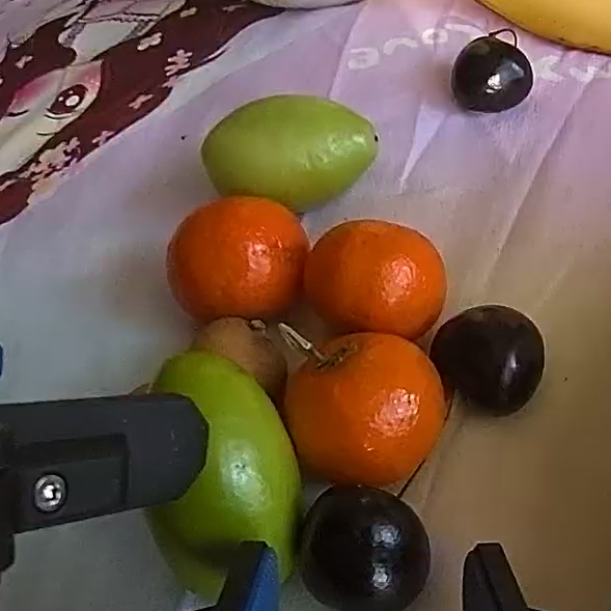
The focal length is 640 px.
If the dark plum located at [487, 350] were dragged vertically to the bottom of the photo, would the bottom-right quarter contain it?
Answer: yes
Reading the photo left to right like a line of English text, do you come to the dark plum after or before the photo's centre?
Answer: after
